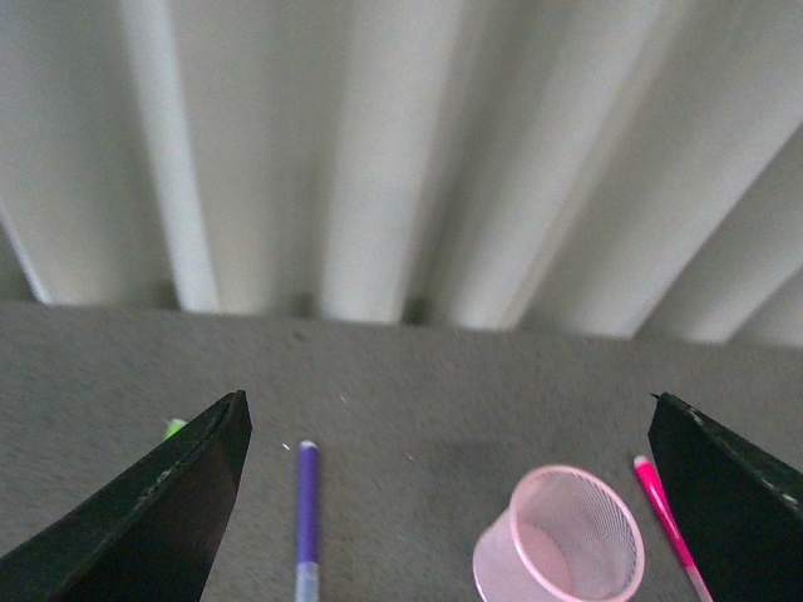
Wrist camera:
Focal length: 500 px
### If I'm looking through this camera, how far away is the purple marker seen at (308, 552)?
Roughly 35.3 centimeters

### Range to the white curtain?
Roughly 49.5 centimeters

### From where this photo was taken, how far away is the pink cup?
Roughly 35.5 centimeters

